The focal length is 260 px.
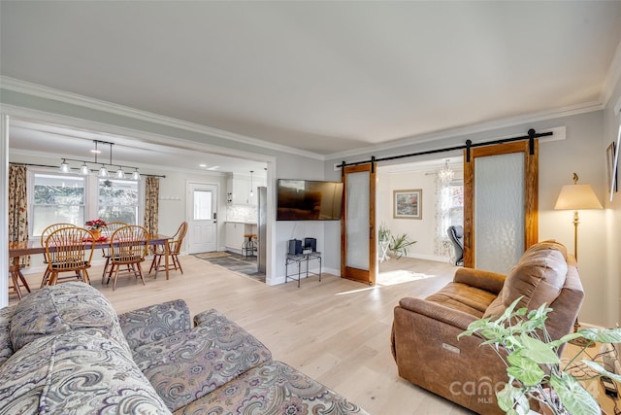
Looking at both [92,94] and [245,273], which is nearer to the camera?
[92,94]

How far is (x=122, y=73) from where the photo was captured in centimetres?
212

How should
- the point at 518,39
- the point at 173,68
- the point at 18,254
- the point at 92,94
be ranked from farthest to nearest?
the point at 18,254, the point at 92,94, the point at 173,68, the point at 518,39

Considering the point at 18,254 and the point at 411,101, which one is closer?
the point at 411,101

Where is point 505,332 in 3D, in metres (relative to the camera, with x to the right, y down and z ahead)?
(0.49, 0.32, 0.65)

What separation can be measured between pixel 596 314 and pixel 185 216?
789cm

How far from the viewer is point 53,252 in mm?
3500

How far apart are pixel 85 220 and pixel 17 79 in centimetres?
443

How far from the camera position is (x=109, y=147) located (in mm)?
4633

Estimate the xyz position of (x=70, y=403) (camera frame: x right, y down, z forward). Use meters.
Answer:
(-0.46, 0.38, 0.50)

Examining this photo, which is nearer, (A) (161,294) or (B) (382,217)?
(A) (161,294)

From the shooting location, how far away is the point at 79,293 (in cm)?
118

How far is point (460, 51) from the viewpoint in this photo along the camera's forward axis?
1.82m

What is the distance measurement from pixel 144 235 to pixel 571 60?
19.6 feet

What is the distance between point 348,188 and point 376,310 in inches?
91.2

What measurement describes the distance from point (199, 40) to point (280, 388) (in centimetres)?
208

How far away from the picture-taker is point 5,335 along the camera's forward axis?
0.93 meters

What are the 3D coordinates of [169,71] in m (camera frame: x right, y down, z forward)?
(-1.14, -1.10, 2.10)

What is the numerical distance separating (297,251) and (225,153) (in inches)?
79.1

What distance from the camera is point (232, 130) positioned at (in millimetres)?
3648

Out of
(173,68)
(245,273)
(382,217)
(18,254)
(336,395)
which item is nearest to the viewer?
(336,395)

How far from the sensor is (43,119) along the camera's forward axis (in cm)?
242

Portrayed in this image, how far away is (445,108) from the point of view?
9.20 ft
